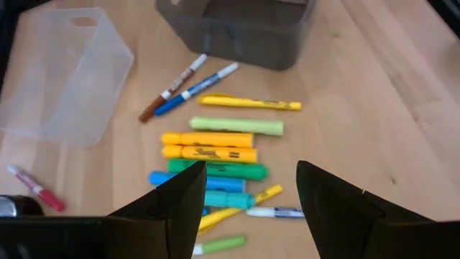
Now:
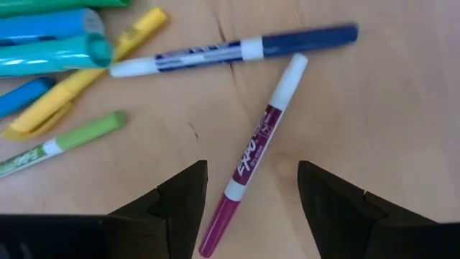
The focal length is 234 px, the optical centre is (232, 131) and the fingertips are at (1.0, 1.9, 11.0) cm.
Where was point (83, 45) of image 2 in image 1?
[243, 198]
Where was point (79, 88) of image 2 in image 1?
[224, 216]
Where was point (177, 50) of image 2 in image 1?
[286, 207]
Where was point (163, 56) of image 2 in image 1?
[279, 209]
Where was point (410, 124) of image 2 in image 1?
out of view
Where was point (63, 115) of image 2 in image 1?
[208, 230]
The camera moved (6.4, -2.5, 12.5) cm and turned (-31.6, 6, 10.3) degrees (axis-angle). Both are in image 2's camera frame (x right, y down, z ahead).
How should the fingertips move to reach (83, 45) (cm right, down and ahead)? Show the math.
Same point in image 1: (243, 198)
Lens distortion: small
Without the rotation = (243, 198) rotated by (31.6, -6, -10.3) degrees = (218, 65)
Shift in x = 218 - 83 = 135 px
Pixels from centre = 218 - 232 = -14 px
Depth = (focal length * move right - pixels from centre * move ahead) / shift = (234 * 6.4 - (-14) * 12.5) / 135 = (1497.6 - (-175)) / 135 = 1672.6 / 135 = 12.4 cm
Right of the camera = (x - centre x) * depth / focal length = (83 - 232) * 12.4 / 234 = -7.9 cm
Down from the camera = (y - centre y) * depth / focal length = (45 - 131) * 12.4 / 234 = -4.6 cm
Offset = (right, down, depth) - fingertips = (-7.9, -4.6, 12.4) - (1.0, 1.9, 11.0) = (-8.9, -6.5, 1.4) cm
Between the fingers? no
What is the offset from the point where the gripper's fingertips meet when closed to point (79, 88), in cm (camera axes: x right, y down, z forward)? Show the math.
Same point in image 1: (224, 216)
Lens distortion: small
Without the rotation = (224, 216) rotated by (31.6, -6, -10.3) degrees = (203, 86)
Shift in x = 203 - 79 = 124 px
Pixels from centre = 203 - 232 = -29 px
Depth = (focal length * move right - pixels from centre * move ahead) / shift = (234 * 6.4 - (-29) * 12.5) / 124 = (1497.6 - (-362.5)) / 124 = 1860.1 / 124 = 15.0 cm
Right of the camera = (x - centre x) * depth / focal length = (79 - 232) * 15.0 / 234 = -9.8 cm
Down from the camera = (y - centre y) * depth / focal length = (88 - 131) * 15.0 / 234 = -2.8 cm
Offset = (right, down, depth) - fingertips = (-9.8, -2.8, 15.0) - (1.0, 1.9, 11.0) = (-10.8, -4.7, 4.0) cm
Between the fingers? no
